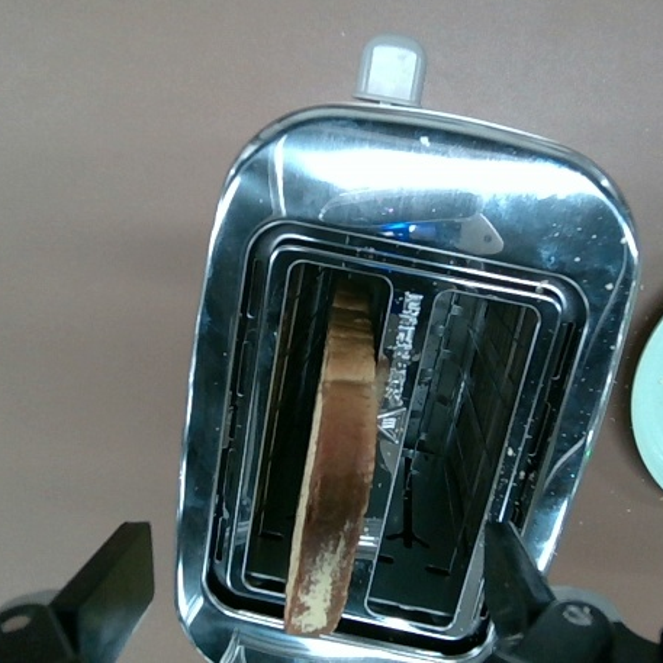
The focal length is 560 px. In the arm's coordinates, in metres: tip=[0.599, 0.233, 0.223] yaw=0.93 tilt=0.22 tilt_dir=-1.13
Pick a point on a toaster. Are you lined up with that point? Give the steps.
Toaster: pixel (485, 238)
Where the gripper would land: (322, 527)
Gap right in the image: about 0.049 m
Gap up in the image: about 0.079 m
Image right, in the arm's axes = (cos(yaw), sin(yaw)) = (cos(0.93), sin(0.93)) = (0.598, 0.802)
Image up, in the arm's axes = (-sin(yaw), cos(yaw)) = (-0.802, 0.598)
Move = gap right * image right + gap up * image up = 0.049 * (0.598, 0.802) + 0.079 * (-0.802, 0.598) = (-0.034, 0.087) m
New position = tip + move = (0.599, 0.233) + (-0.034, 0.087) = (0.565, 0.320) m
Length of the move = sqrt((-0.034)^2 + 0.087^2) = 0.093 m
Lined up (within 0.02 m)? 0.093 >= 0.02, so no
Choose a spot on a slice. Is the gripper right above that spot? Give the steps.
Slice: pixel (343, 438)
Where the gripper would land: (322, 527)
Gap right in the image: about 0.006 m
Gap up in the image: about 0.024 m
Image right, in the arm's axes = (cos(yaw), sin(yaw)) = (cos(0.93), sin(0.93)) = (0.598, 0.802)
Image up, in the arm's axes = (-sin(yaw), cos(yaw)) = (-0.802, 0.598)
Move = gap right * image right + gap up * image up = 0.006 * (0.598, 0.802) + 0.024 * (-0.802, 0.598) = (-0.016, 0.019) m
New position = tip + move = (0.599, 0.233) + (-0.016, 0.019) = (0.583, 0.252) m
Length of the move = sqrt((-0.016)^2 + 0.019^2) = 0.025 m
Lined up (within 0.02 m)? 0.025 >= 0.02, so no
